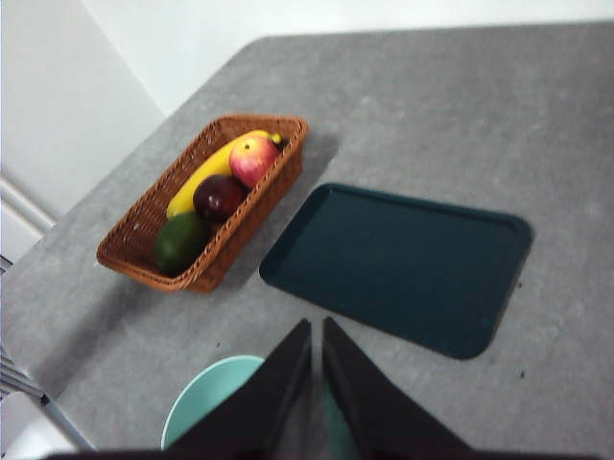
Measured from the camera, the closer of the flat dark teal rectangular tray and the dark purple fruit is the flat dark teal rectangular tray.
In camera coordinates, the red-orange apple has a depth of 22.2 in.
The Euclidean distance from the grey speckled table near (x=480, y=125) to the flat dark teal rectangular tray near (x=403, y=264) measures 8.9 in.
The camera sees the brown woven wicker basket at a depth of 21.3 in.
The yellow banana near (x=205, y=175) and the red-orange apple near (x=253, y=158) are 3.2 in apart.
